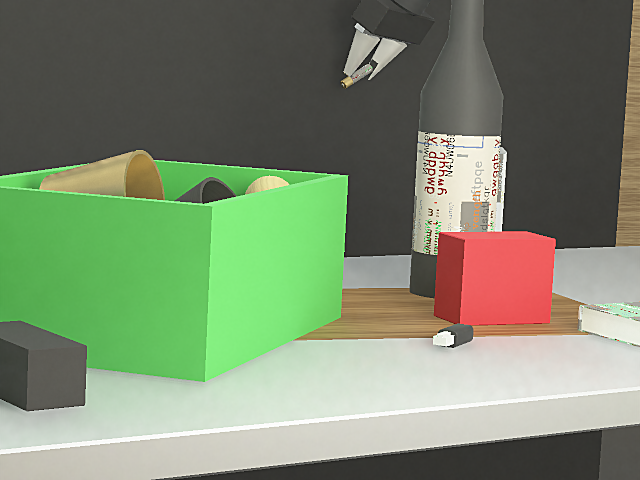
Input: Let me know the depth of the box seen at (494, 278). Give it in feet.
Output: It's roughly 4.8 feet from the lens.
Input: How far back from the lens is the plug seen at (454, 335)? Give it in feet.
Output: It's roughly 4.4 feet from the lens.
Input: I need to know if the block seen at (40, 368) is closer than 2 feet to the camera.
Output: no
